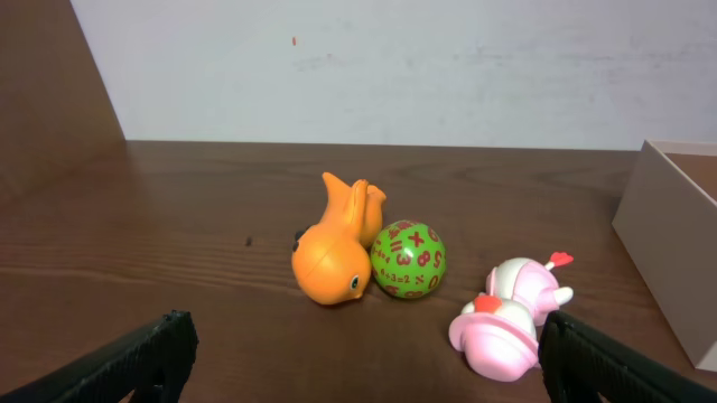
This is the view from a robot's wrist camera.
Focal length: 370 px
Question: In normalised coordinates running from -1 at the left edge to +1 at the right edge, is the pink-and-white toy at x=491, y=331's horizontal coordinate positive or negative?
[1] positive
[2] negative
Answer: [1]

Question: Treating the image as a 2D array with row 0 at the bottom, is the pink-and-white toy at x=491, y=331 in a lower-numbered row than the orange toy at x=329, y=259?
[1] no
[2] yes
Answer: [2]

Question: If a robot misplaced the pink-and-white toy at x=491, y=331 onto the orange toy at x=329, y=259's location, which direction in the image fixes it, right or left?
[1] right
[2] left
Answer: [1]

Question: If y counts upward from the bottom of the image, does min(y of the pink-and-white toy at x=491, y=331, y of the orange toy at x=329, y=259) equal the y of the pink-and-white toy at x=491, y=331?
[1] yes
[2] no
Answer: [1]

